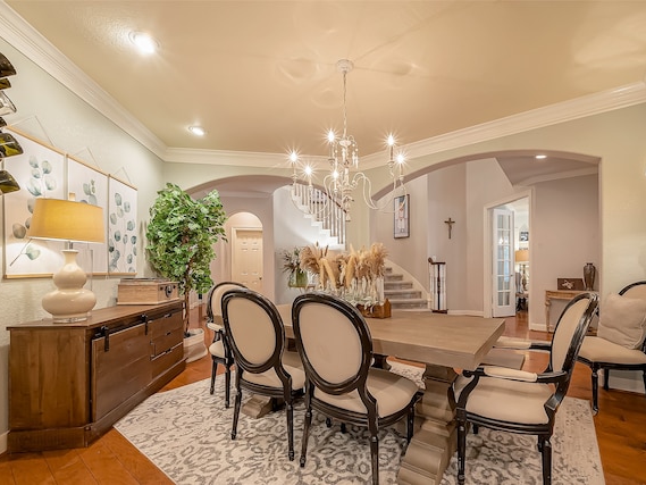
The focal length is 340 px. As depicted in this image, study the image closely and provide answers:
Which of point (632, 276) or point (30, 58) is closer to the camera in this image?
point (30, 58)

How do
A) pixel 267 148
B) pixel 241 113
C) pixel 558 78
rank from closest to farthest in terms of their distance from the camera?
pixel 558 78 < pixel 241 113 < pixel 267 148

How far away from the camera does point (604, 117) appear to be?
2.97 metres

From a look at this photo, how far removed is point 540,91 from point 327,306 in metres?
2.80

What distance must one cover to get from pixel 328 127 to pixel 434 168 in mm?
1504

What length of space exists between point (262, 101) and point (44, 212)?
1903 mm

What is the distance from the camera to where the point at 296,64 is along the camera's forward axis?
8.27ft

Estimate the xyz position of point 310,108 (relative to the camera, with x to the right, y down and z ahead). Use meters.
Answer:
(-0.11, -1.30, 3.28)

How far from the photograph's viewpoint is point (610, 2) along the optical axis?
1.87 meters

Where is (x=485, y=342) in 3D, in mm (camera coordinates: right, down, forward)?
(836, 512, 1688)

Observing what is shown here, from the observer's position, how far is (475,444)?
2101 mm

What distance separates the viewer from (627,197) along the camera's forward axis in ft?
9.44

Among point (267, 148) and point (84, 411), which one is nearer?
point (84, 411)

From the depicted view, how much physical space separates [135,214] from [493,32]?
3.74m

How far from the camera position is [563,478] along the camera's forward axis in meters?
1.73

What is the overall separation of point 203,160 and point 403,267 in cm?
478

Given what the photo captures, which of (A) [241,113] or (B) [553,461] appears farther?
(A) [241,113]

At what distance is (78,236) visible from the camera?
2.18 m

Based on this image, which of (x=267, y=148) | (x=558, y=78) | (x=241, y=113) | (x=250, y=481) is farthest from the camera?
(x=267, y=148)

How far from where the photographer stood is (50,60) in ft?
8.08

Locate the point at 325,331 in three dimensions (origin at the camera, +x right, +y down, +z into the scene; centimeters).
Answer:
(2, 45, 171)

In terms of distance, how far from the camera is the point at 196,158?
4.61 m

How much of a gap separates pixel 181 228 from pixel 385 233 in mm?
5100
